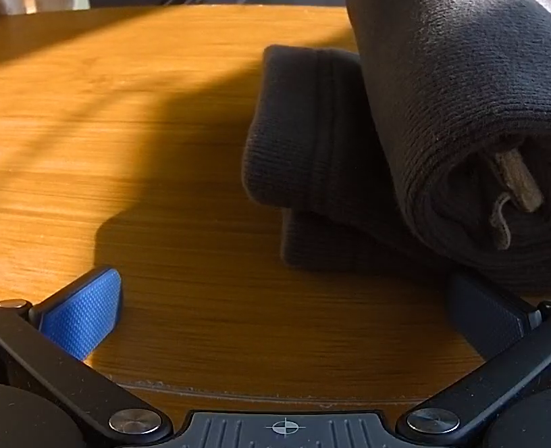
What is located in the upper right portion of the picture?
It is dark grey fabric that has been folded or rolled.

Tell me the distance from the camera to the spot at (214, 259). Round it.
18 cm from the camera.

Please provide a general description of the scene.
A gripper with two separated fingers is positioned above a wooden surface with a warm, orange-brown tone. Dark grey fabric, folded and rolled, rests on the right side, and strong light casts shadows across the wood.

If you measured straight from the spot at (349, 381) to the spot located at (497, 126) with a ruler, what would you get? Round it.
That's roughly 8 cm.

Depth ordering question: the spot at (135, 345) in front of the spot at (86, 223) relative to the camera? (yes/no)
Yes.

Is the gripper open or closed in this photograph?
It is open.

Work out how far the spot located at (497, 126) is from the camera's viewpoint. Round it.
It's 11 cm away.

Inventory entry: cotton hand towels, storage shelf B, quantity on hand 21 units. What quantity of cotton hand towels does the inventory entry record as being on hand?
The inventory entry records 21 units on hand.

